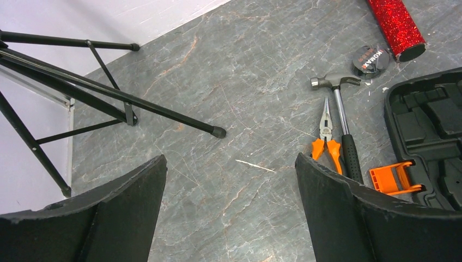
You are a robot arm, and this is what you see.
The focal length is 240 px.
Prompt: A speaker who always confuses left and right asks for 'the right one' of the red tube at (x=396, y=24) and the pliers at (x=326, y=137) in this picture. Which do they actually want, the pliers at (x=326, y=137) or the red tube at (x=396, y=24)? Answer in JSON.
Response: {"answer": "the pliers"}

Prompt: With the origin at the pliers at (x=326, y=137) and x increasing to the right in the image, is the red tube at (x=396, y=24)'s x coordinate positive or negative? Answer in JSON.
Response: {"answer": "positive"}

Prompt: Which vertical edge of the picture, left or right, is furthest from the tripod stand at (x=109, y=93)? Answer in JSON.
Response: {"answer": "right"}

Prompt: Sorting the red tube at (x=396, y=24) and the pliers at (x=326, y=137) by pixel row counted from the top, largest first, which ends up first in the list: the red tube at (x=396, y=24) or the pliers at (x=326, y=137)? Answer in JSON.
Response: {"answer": "the pliers"}

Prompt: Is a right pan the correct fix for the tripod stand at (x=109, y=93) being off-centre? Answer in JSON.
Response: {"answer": "no"}

